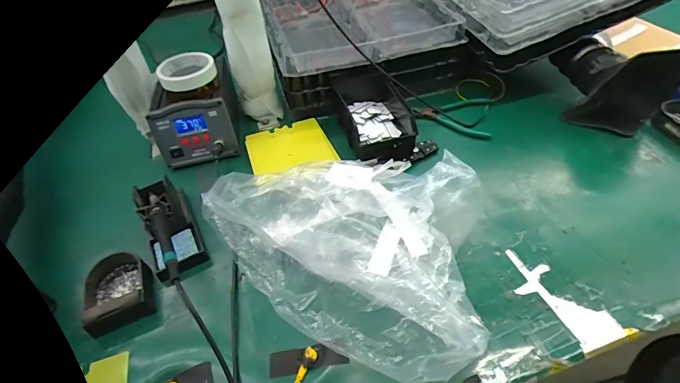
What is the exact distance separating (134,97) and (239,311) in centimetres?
60.0

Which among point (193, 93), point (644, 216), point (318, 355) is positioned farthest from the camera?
point (193, 93)

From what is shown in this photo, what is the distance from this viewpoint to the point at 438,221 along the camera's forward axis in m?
0.55

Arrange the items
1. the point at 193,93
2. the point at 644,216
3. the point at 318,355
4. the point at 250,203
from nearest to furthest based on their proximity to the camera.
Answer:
the point at 318,355 < the point at 250,203 < the point at 644,216 < the point at 193,93

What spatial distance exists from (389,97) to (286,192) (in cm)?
35.1

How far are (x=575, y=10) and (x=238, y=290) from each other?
0.68m

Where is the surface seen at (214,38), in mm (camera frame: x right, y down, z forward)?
(-376, -459, 1167)

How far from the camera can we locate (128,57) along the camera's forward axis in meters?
0.74

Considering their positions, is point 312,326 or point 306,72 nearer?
point 312,326

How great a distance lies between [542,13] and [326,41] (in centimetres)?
40.9

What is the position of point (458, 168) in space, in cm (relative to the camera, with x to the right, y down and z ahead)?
(15.3, -3.0, 50.6)

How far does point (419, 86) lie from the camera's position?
74.8 centimetres

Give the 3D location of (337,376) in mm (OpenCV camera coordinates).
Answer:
(-3, 201, 425)

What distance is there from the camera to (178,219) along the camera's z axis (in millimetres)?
577

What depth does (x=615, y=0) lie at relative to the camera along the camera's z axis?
2.103 ft

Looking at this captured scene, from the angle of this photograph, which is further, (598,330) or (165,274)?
(165,274)

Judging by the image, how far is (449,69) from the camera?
0.75 meters

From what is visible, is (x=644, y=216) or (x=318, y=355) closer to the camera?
(x=318, y=355)

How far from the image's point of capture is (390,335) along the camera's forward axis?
1.437 ft

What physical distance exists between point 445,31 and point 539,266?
44.9cm

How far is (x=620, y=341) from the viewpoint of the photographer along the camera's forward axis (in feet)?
1.43

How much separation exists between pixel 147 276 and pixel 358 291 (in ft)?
1.06

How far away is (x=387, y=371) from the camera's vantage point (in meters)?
0.42
